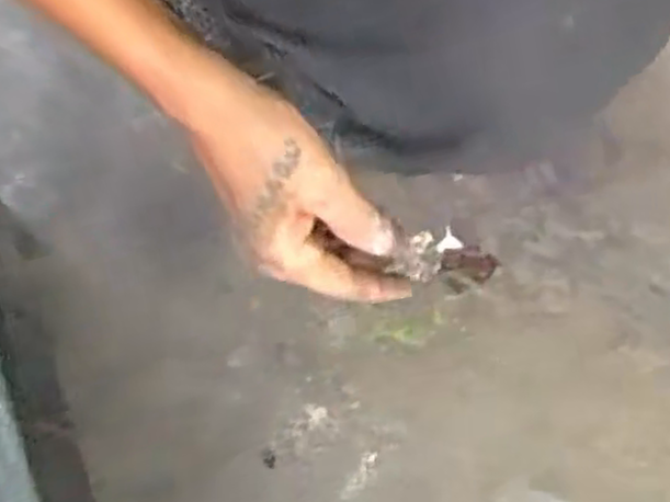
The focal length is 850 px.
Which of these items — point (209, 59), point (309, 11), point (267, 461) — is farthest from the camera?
point (267, 461)

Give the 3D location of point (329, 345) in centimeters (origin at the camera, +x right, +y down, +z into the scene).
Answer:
(-0.3, 6.3, 56.0)

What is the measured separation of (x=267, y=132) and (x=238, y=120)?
0.014 m

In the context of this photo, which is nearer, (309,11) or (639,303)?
(309,11)

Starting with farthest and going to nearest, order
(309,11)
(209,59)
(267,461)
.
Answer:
1. (267,461)
2. (209,59)
3. (309,11)

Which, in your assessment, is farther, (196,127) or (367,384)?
(367,384)

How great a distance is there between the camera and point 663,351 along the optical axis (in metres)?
0.553

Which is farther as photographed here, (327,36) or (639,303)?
(639,303)

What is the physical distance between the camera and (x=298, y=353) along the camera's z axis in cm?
55.8

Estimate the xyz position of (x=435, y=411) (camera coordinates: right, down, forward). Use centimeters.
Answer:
(6.7, 10.6, 55.2)

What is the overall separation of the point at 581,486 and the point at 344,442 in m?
0.156

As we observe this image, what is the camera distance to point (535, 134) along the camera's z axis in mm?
296

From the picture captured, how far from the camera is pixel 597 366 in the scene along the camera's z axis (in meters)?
0.552

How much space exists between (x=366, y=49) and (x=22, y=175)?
360 mm

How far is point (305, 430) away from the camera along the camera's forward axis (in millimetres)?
548

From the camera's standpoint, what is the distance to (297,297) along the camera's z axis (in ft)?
1.846

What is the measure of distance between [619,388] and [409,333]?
0.143 meters

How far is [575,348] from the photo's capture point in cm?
55.5

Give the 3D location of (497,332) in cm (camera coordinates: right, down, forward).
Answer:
(10.9, 5.5, 56.2)

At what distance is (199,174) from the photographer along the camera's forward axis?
59.9 centimetres

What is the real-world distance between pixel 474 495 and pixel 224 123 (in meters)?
0.288

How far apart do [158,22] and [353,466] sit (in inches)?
11.66

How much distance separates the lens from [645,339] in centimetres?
55.6
